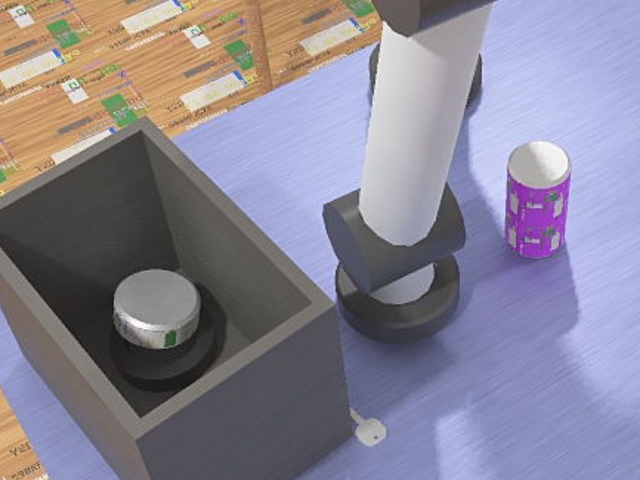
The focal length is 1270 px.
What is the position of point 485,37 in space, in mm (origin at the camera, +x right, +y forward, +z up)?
(209, 1590, 256)

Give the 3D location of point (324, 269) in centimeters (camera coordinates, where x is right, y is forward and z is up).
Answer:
(0.5, 138.0, -3.2)

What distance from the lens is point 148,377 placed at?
128.0 centimetres

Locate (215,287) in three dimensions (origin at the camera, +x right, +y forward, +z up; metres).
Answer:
(-0.108, 1.319, -0.049)

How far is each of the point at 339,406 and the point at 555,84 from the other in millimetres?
552

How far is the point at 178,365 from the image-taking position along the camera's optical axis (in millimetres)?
1285

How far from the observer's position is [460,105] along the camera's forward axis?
1008 mm

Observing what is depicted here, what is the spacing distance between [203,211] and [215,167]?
290 mm

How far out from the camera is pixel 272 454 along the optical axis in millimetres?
1166

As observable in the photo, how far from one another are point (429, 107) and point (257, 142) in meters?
0.546

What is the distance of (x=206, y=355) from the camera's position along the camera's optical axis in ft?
4.242

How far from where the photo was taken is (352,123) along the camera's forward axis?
1.515m

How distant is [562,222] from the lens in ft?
4.365

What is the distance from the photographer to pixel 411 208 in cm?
114.4

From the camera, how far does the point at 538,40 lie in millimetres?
1579

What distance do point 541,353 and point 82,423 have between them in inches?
18.16
